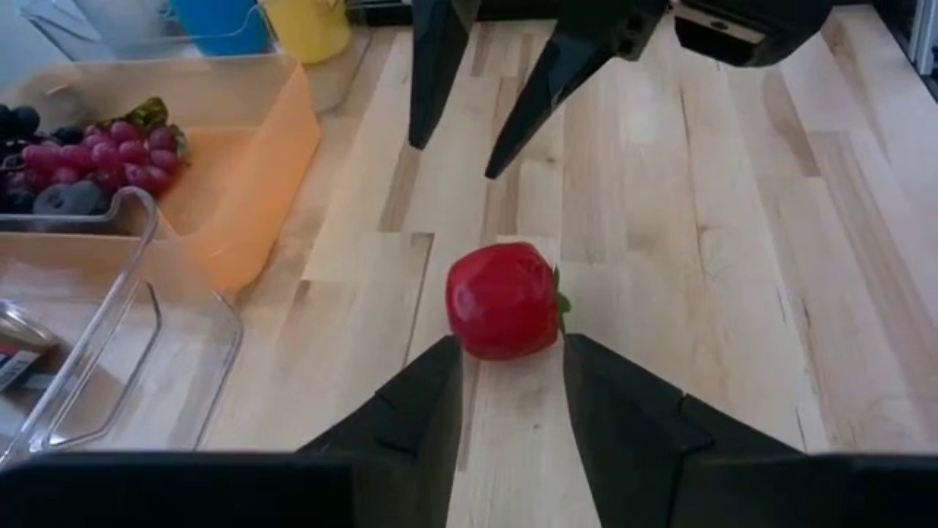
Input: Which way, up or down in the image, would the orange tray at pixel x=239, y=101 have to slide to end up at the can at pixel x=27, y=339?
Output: Down.
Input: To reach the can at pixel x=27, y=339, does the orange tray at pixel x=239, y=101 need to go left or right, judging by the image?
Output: Left.
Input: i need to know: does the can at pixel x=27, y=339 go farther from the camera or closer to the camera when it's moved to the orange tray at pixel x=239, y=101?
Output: Farther.
